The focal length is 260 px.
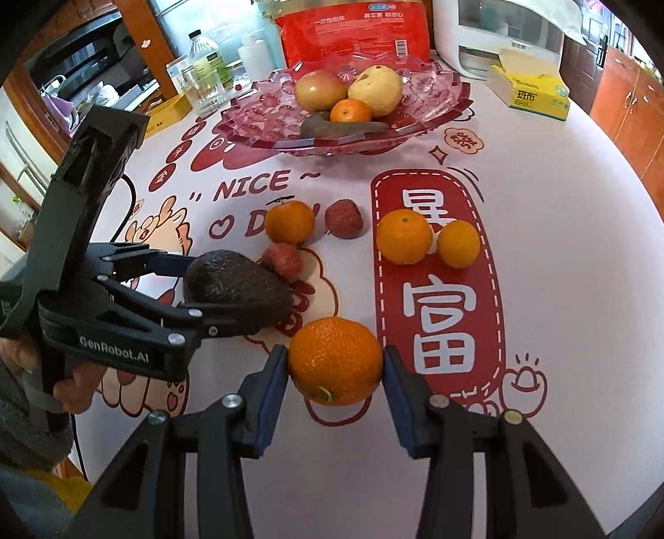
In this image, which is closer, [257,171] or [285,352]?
[285,352]

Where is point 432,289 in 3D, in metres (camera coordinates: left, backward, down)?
(-0.072, -0.175, 0.014)

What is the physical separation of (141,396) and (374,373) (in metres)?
0.222

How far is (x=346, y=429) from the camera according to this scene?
14.1 cm

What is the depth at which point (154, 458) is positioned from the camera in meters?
0.042

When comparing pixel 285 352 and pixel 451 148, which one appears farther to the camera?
pixel 451 148

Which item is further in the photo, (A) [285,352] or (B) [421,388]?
(A) [285,352]

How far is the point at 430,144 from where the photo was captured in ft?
0.825

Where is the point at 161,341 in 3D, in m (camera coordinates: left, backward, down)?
(0.071, -0.088, 0.029)

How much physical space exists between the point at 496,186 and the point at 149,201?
0.445 m

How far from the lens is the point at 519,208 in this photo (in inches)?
7.62

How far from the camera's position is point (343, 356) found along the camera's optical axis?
0.097 metres

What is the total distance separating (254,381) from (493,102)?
0.473 metres

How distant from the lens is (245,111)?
258 millimetres

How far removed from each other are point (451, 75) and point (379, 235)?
0.236 meters

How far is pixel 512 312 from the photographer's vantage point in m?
0.154

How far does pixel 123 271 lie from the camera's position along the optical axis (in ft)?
0.453

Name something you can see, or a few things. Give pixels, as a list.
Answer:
- white appliance (493,30)
- yellow tissue box (533,93)
- red package (355,30)
- pink glass fruit plate (438,107)
